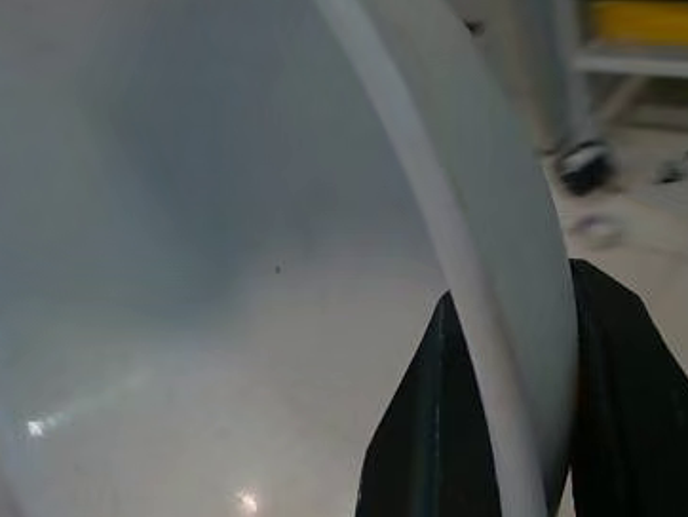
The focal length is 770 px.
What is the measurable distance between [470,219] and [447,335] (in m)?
0.018

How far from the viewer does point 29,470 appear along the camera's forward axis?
177mm

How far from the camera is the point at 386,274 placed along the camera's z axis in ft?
0.400

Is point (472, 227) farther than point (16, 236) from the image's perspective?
No

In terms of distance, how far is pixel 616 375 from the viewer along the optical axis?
7.4 cm

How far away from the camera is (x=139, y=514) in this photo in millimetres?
168

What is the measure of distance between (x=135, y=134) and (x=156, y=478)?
7.0cm

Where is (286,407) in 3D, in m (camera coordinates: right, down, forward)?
(-0.011, 0.028, 0.154)

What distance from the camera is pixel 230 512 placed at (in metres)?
0.160

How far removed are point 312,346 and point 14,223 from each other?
2.83 inches

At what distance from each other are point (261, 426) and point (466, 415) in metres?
0.096

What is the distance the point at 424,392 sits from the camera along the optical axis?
0.072m

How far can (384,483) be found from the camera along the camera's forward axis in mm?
69

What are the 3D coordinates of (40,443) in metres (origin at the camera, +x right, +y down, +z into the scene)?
(-0.064, 0.039, 0.178)

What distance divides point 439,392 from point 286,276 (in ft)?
0.256

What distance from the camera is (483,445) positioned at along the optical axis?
67mm

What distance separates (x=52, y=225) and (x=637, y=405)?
134 mm

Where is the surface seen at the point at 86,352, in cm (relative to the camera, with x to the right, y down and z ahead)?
(-5.5, 2.0, 17.8)

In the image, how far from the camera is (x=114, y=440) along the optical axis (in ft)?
0.569

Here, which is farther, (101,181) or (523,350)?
(101,181)

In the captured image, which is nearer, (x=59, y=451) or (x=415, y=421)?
(x=415, y=421)
